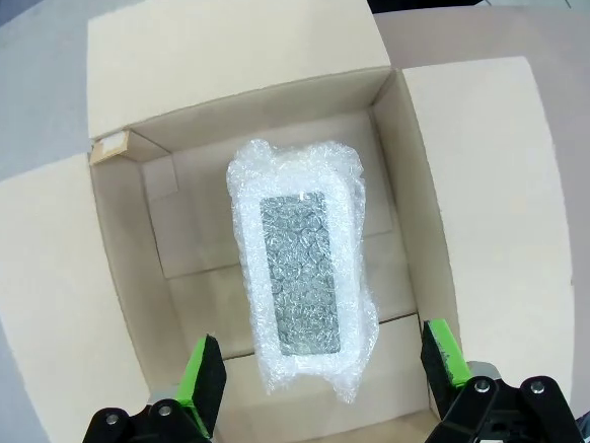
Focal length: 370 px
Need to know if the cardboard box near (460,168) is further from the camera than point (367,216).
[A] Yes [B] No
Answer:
B
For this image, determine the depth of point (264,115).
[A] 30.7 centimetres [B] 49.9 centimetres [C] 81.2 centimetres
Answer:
A
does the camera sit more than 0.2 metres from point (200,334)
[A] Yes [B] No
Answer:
A
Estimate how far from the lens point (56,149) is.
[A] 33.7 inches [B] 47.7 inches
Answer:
B
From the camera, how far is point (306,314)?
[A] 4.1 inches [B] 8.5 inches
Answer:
B
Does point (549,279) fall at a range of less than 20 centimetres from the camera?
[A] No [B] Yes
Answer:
A
